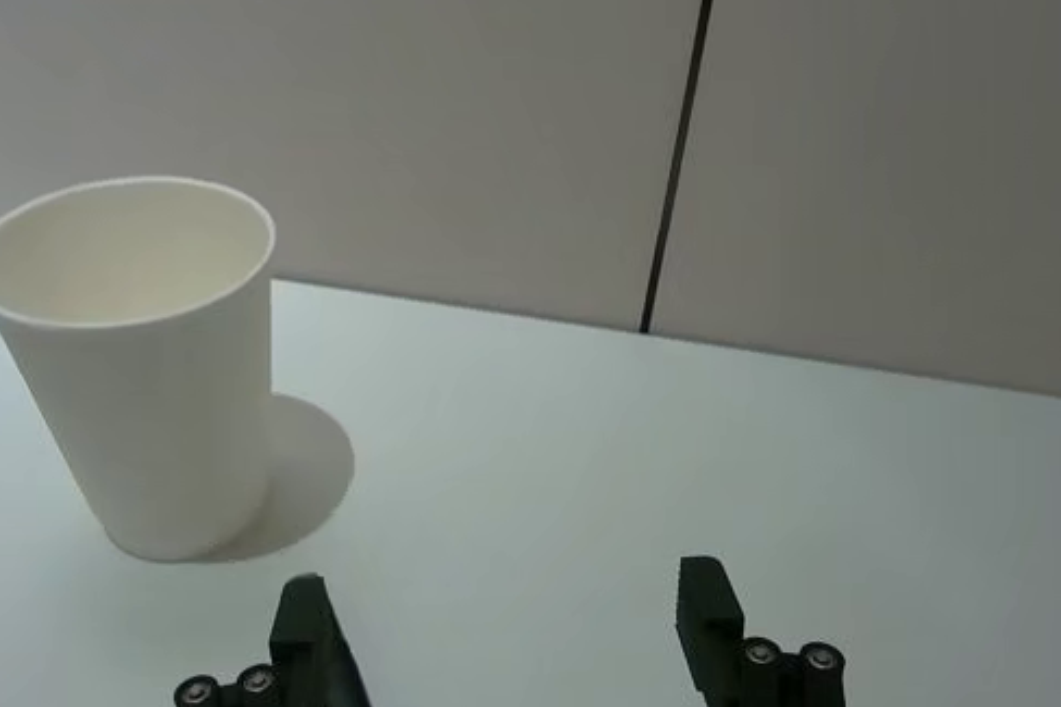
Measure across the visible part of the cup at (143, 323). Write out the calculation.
Physical size ≈ 14.3 cm
Edges: (94, 182), (225, 560)
Size in pixels = √((225 − 94)² + (560 − 182)²) = 400 px
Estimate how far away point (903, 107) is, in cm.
32.7
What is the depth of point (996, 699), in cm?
27.7
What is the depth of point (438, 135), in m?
0.380
